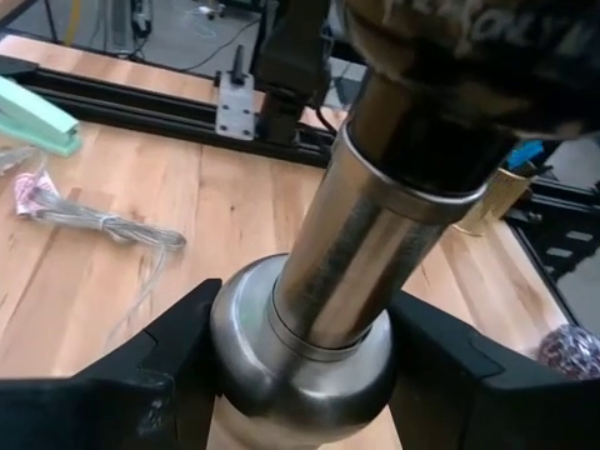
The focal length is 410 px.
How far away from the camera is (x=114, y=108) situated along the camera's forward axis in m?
0.436

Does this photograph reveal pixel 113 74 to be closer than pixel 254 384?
No

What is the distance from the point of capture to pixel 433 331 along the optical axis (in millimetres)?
78

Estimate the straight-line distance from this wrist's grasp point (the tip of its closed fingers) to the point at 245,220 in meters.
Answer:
0.302

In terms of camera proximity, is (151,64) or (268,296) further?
(151,64)

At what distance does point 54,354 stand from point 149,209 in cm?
15.4

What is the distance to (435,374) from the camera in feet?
0.246

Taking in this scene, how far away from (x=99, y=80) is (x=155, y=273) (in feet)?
0.864

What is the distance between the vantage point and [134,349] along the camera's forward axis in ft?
0.210

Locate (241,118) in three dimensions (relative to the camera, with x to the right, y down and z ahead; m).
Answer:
(-0.070, -0.128, 0.482)

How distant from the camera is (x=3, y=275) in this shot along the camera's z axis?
0.278 meters

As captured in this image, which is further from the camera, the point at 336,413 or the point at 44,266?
the point at 44,266

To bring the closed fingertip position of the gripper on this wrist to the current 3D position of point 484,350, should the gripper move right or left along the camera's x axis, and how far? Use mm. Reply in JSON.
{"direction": "right", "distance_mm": 30}

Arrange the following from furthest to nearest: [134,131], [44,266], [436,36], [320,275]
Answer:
[134,131] > [44,266] > [320,275] > [436,36]

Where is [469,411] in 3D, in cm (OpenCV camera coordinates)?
(2.7, 2.9, 6.6)

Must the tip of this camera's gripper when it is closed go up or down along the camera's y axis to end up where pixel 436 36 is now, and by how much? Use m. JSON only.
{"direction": "up", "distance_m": 0.039}

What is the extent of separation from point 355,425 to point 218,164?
1.299ft

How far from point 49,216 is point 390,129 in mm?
341

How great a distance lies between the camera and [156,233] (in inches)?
13.77

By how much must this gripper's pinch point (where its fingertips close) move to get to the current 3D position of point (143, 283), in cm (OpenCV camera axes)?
(-12.7, 2.7, 20.7)

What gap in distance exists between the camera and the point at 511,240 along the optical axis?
54.2cm

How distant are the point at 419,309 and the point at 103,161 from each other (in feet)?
1.261

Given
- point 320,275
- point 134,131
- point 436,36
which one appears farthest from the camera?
point 134,131

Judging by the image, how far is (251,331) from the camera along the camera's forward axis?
0.079 m

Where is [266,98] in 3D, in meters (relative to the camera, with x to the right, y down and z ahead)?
(-0.039, -0.146, 0.468)

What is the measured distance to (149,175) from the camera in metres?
0.400

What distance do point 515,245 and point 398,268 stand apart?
0.537 metres
